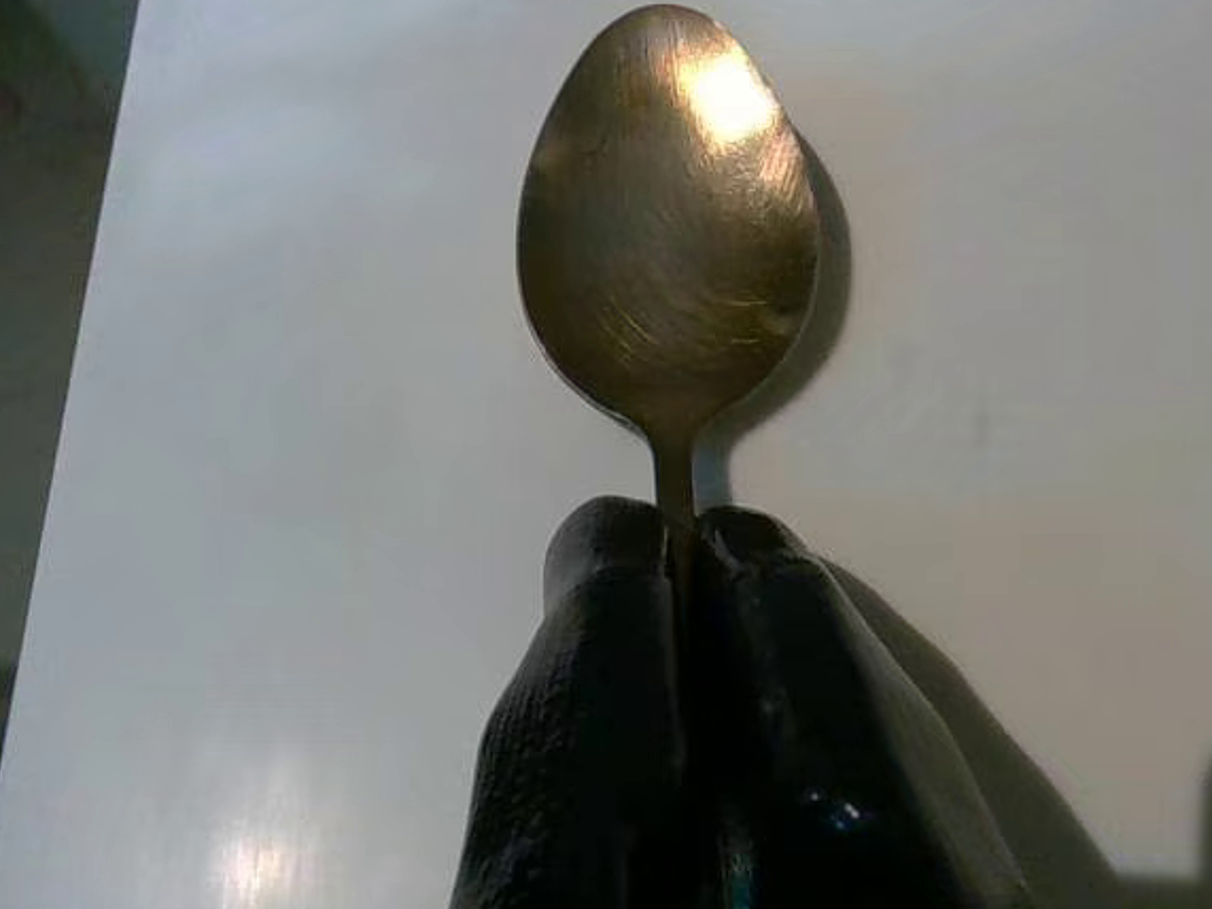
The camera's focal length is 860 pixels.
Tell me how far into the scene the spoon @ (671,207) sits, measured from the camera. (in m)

0.118 m

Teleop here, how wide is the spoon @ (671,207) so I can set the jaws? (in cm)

4.6 cm

